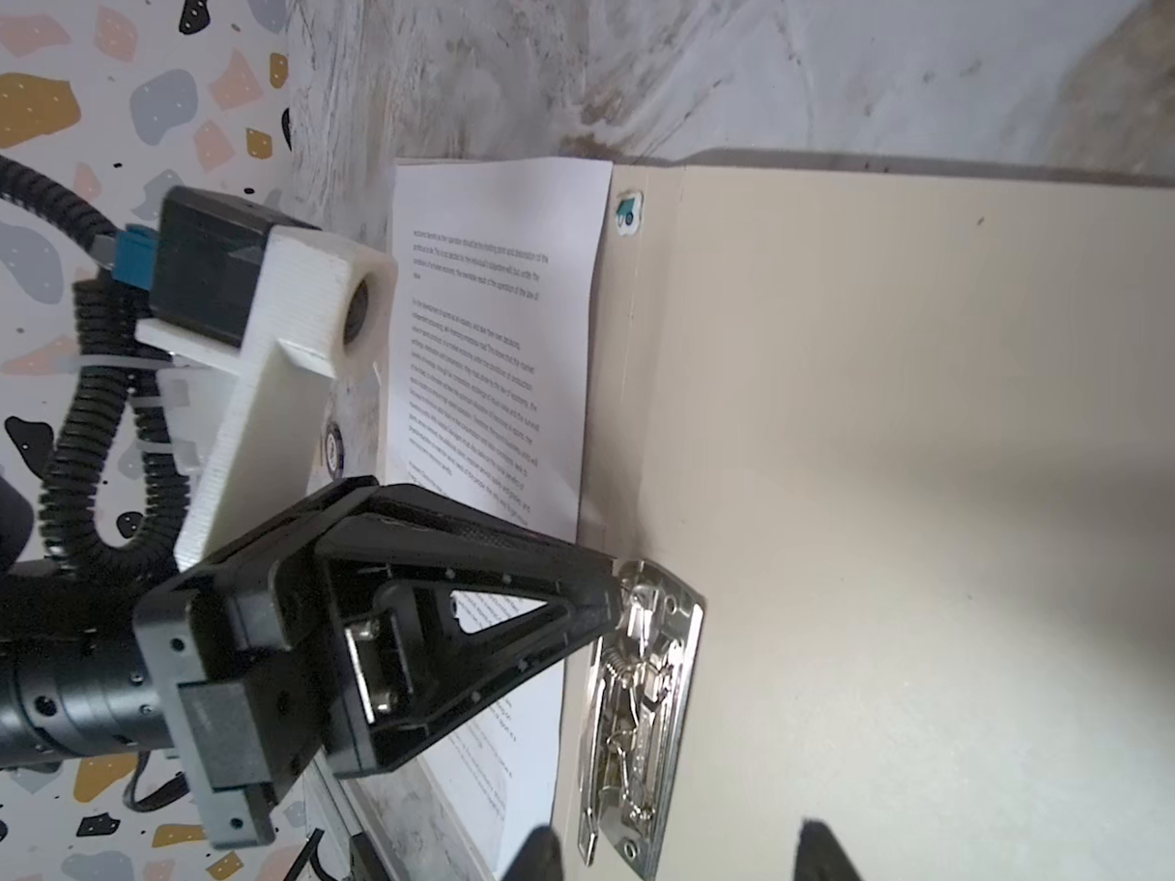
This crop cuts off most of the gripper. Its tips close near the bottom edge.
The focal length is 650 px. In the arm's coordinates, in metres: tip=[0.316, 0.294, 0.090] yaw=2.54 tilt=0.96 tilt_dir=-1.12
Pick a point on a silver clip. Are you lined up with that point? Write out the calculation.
Silver clip: at (637, 716)
Where the gripper would land if lowered straight down: (920, 731)
Offset right in the image ≈ -0.098 m
Offset up in the image ≈ -0.025 m, after correcting for the viewing angle (in raw pixels, the point is above the landing spot)
Image right, in the arm's axes = (cos(yaw), sin(yaw)) = (cos(2.54), sin(2.54)) = (-0.824, 0.566)
Image up, in the arm's axes = (-sin(yaw), cos(yaw)) = (-0.566, -0.824)
Move = offset right × image right + offset up × image up = -0.098 × (-0.824, 0.566) + (-0.025) × (-0.566, -0.824) = (0.095, -0.035) m
New position = tip + move = (0.316, 0.294) + (0.095, -0.035) = (0.411, 0.259) m
Distance to move = √(0.095² + (-0.035)²) = 0.101 m
Lined up (within 0.02 m)? 0.101 ≥ 0.02, so no
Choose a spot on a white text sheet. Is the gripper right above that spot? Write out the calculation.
White text sheet: at (497, 334)
Where the gripper would land if lowered straight down: (920, 731)
Offset right in the image ≈ -0.186 m
Offset up in the image ≈ 0.100 m
Image right, in the arm's axes = (cos(yaw), sin(yaw)) = (cos(2.54), sin(2.54)) = (-0.824, 0.566)
Image up, in the arm's axes = (-sin(yaw), cos(yaw)) = (-0.566, -0.824)
Move = offset right × image right + offset up × image up = -0.186 × (-0.824, 0.566) + 0.100 × (-0.566, -0.824) = (0.097, -0.188) m
New position = tip + move = (0.316, 0.294) + (0.097, -0.188) = (0.413, 0.106) m
Distance to move = √(0.097² + (-0.188)²) = 0.212 m
Lined up (within 0.02 m)? 0.212 ≥ 0.02, so no
